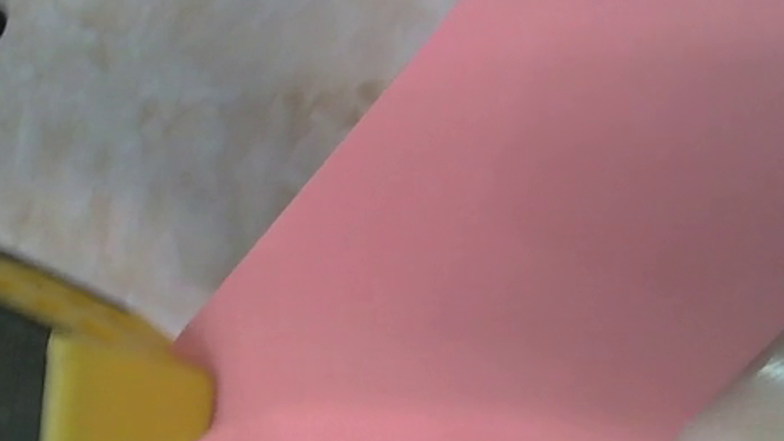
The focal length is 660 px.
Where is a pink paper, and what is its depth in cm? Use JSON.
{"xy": [643, 143], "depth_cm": 13.5}
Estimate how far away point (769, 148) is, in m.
0.13
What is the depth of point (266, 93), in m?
0.26
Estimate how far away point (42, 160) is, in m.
0.35
